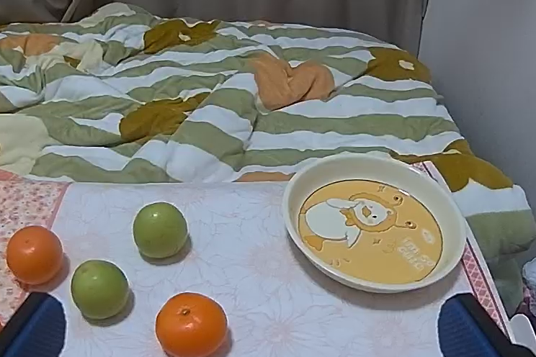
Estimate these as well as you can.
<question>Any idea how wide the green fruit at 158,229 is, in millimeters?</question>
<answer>The true width of the green fruit at 158,229 is 52 millimeters.</answer>
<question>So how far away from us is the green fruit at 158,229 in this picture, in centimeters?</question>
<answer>Seen from the camera, the green fruit at 158,229 lies at a depth of 41.0 centimeters.</answer>
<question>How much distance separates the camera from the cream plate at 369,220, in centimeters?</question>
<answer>The camera is separated from the cream plate at 369,220 by 47.9 centimeters.</answer>
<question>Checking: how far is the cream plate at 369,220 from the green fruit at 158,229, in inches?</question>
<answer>A straight line from the cream plate at 369,220 to the green fruit at 158,229 would be 9.1 inches long.</answer>
